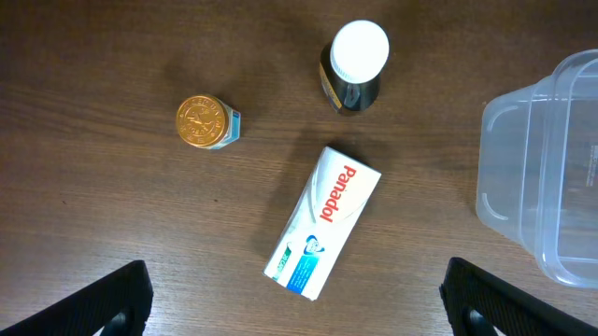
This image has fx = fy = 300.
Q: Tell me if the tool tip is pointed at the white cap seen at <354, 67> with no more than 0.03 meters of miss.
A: No
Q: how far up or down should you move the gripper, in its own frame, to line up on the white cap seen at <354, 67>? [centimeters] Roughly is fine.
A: Up: 5 centimeters
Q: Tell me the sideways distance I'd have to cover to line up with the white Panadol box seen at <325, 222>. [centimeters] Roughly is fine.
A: Right: 2 centimeters
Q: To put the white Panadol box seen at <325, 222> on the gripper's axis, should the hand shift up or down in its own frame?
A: Down
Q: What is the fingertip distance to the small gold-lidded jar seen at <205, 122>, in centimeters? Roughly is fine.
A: 16 centimeters
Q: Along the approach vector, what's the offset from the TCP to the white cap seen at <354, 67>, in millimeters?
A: 102 millimeters
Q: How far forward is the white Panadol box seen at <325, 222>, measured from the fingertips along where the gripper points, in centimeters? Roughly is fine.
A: 13 centimeters
